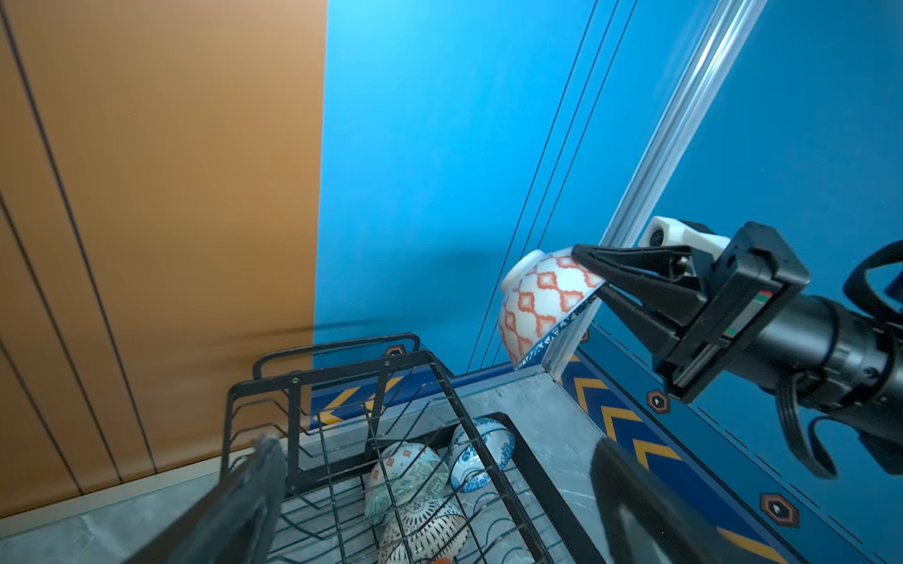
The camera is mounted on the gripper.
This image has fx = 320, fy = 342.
* **the bowl at (542, 302) lateral displacement from the jaws:** right: 0.074 m
* **axial distance tip to the bowl at (542, 302):** 0.128 m
